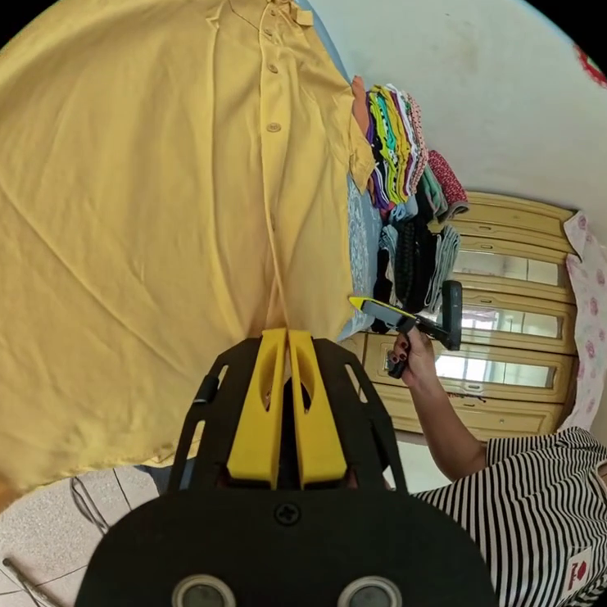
How far from the camera would you say the shirt at (121, 228) is?
roughly 0.126 meters

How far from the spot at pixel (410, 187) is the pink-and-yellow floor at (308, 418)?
not in this picture

